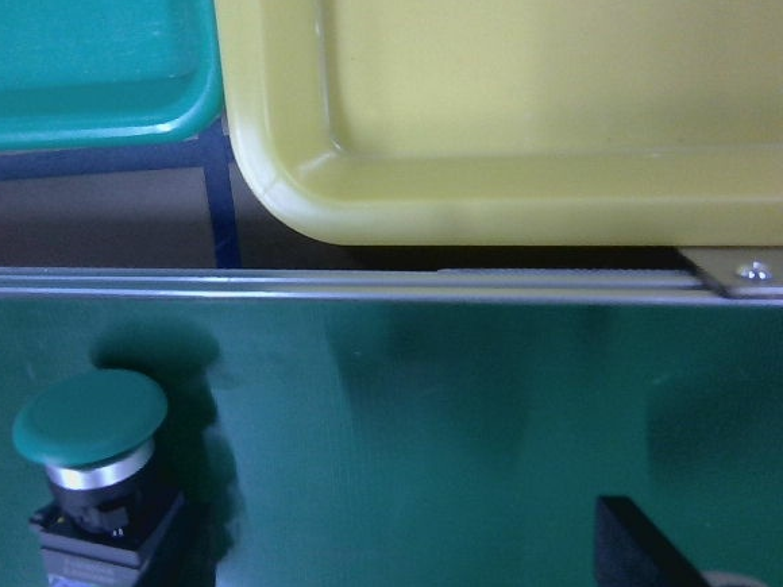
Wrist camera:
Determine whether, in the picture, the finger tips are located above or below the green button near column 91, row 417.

below

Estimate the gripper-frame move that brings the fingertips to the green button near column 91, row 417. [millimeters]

85 to the left / 20 up / 16 forward

